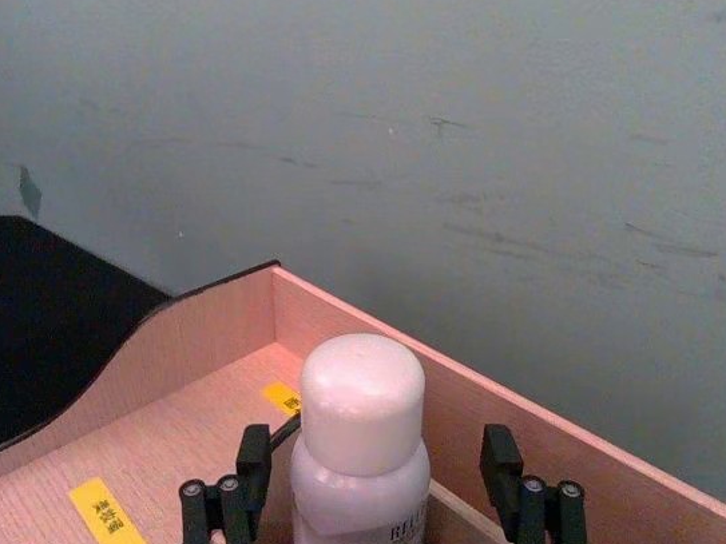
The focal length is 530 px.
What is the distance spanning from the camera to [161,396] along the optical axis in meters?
0.29

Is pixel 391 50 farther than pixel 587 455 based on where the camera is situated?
Yes

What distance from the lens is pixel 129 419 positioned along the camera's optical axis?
0.28m

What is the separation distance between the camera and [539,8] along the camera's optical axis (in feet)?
0.79

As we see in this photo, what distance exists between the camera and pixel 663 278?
10.00 inches

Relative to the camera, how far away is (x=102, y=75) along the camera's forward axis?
48.6 centimetres

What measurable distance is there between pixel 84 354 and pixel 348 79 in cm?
33.7

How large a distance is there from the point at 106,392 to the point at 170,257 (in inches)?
11.36

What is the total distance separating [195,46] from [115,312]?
27.8 cm

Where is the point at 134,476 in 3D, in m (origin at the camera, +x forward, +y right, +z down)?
(0.242, -0.107, 0.096)

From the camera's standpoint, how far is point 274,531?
0.22 meters

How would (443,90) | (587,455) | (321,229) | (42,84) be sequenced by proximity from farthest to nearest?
(42,84)
(321,229)
(443,90)
(587,455)

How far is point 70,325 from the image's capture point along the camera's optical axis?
501 mm

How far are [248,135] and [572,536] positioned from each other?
0.35 meters

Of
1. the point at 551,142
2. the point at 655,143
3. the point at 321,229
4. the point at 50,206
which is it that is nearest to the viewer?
the point at 655,143

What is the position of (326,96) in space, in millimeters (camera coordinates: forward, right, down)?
(336, -23, -112)

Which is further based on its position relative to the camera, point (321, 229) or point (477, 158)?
point (321, 229)

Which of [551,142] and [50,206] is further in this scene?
[50,206]

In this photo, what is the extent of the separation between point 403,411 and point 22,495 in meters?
0.20

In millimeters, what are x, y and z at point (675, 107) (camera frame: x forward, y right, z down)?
(225, 133, -70)

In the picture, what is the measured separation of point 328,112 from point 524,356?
0.644 ft

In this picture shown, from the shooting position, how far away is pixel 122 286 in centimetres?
56.9

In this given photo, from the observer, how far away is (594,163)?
254mm
